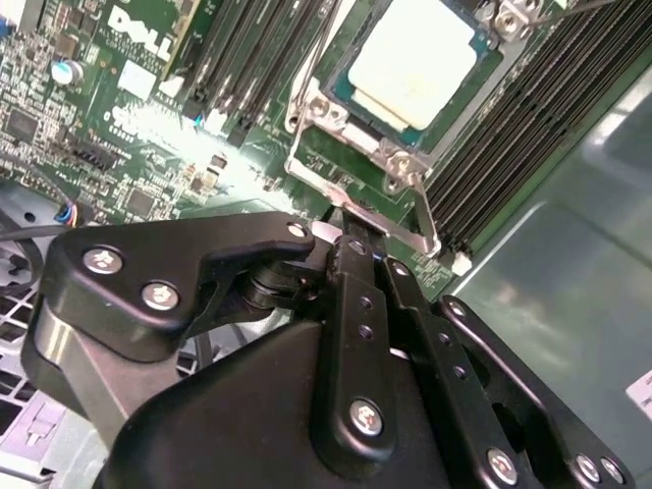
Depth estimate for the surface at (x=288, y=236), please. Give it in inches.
4.5 in
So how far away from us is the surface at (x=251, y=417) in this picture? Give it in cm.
6.3 cm
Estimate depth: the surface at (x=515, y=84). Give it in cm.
18.1 cm
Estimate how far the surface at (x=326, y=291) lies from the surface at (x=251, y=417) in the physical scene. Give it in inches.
1.9 in
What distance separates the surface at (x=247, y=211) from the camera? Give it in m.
0.207 m
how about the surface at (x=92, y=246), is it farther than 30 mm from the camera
yes
